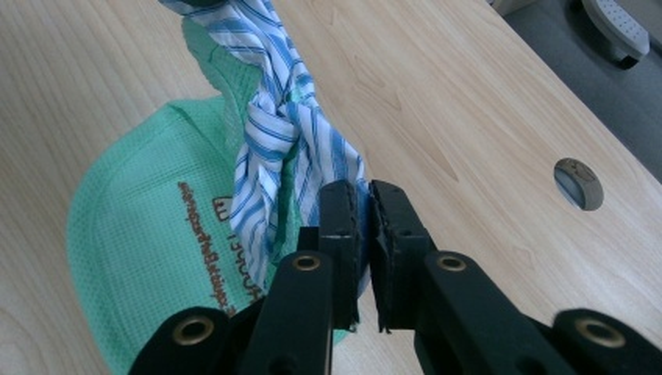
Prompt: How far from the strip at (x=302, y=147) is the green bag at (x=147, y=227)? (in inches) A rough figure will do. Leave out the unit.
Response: 6

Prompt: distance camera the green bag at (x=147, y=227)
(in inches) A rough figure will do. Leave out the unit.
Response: 8

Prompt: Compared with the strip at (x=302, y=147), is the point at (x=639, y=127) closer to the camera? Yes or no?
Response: no

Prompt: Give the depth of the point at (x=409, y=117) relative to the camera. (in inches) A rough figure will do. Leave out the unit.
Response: 11

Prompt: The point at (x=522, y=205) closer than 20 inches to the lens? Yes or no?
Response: yes

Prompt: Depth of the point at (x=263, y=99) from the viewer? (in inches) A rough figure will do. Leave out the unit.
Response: 4

